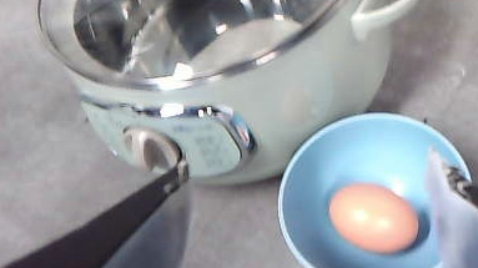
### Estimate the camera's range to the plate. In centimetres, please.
36 centimetres

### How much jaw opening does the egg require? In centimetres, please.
6 centimetres

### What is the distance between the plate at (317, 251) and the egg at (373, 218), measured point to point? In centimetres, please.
4 centimetres

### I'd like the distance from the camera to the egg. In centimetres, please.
36 centimetres

